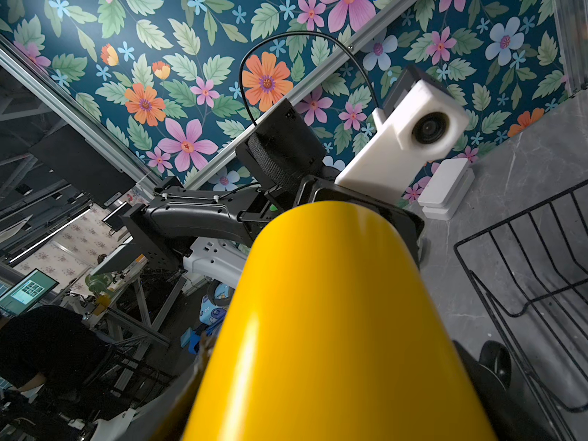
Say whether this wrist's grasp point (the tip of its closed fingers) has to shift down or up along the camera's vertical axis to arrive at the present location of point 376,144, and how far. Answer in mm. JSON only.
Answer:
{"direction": "up", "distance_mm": 93}

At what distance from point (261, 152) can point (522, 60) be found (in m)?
0.72

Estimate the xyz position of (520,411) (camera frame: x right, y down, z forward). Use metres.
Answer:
(0.064, 0.051, 0.062)

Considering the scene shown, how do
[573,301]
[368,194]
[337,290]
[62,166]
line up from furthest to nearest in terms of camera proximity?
[62,166] → [573,301] → [368,194] → [337,290]

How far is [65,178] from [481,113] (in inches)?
45.47

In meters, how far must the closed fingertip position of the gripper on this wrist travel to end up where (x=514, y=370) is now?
0.35

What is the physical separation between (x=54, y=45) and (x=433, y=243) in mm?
907

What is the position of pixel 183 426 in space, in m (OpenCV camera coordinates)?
(-0.031, 0.056, 0.080)

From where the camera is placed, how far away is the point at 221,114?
0.64m

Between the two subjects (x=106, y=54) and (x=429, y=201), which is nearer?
(x=429, y=201)

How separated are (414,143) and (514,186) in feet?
1.60

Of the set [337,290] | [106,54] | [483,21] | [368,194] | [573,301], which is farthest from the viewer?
[106,54]

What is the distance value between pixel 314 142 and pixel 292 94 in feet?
1.32

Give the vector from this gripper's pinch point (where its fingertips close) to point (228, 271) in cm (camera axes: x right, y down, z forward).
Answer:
(-11.9, 3.2, 34.5)

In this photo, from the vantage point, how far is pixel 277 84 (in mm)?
596

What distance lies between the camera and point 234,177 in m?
0.71

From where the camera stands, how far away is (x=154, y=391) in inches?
105.09

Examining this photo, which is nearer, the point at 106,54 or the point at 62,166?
the point at 106,54

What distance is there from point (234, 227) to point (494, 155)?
619 mm

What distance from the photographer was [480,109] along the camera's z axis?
57.1 centimetres

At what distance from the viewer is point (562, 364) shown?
0.825 feet

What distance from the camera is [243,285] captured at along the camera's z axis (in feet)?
0.29

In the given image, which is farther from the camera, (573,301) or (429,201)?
(429,201)

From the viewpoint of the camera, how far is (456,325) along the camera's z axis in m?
0.37

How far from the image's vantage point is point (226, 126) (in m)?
0.66

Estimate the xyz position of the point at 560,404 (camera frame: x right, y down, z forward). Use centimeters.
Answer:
(29.7, 19.5, 23.7)

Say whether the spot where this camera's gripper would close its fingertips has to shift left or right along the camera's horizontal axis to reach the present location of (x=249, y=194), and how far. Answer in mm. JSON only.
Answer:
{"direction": "left", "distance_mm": 67}
